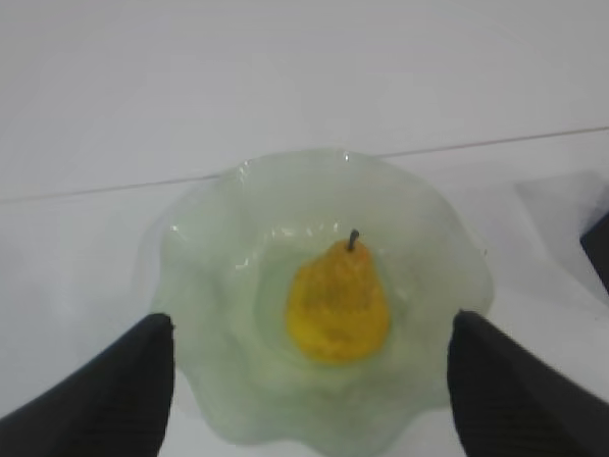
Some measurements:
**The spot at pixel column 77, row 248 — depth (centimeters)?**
38.6 centimeters.

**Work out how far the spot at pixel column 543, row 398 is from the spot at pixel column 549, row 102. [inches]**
18.4 inches.

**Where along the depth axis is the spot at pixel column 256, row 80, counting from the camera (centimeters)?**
48.1 centimeters.

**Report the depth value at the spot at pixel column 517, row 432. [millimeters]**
87 millimeters.

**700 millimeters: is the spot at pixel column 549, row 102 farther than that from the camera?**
Nope.

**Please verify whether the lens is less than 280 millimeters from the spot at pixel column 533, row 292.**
Nope.

